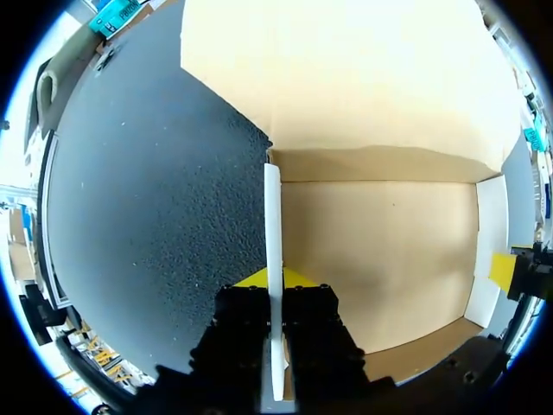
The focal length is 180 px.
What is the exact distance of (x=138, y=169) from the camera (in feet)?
0.39

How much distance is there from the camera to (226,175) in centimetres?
10.9

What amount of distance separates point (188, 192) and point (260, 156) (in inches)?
2.09

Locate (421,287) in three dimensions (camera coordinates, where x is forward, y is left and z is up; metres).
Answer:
(0.090, -0.103, -0.061)

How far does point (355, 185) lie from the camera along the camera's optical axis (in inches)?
4.02

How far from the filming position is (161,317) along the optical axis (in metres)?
0.11

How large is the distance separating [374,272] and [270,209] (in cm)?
7.6

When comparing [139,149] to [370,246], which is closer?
[370,246]

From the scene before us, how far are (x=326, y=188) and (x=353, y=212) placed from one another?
22mm

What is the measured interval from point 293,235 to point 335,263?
0.03 meters

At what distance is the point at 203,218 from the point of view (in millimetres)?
109

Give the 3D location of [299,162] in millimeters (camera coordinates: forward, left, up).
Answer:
(102, -12, 23)

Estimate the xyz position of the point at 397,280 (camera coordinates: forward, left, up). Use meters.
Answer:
(0.093, -0.078, -0.051)

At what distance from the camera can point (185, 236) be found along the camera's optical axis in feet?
0.36

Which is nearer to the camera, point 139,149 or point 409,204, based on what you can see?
point 409,204

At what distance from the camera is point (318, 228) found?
0.335 feet

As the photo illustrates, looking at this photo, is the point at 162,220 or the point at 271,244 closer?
the point at 271,244

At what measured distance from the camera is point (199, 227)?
4.29 inches

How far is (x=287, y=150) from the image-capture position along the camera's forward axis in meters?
0.10

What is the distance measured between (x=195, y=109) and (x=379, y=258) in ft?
0.54

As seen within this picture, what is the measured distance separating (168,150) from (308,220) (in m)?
0.11
